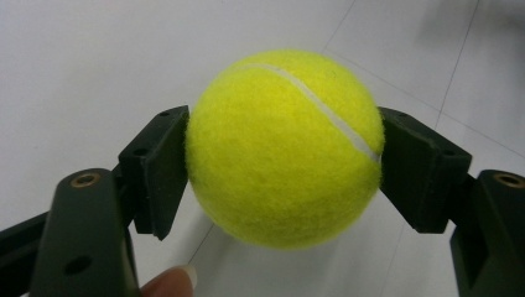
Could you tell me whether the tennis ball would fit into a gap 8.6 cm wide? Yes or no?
yes
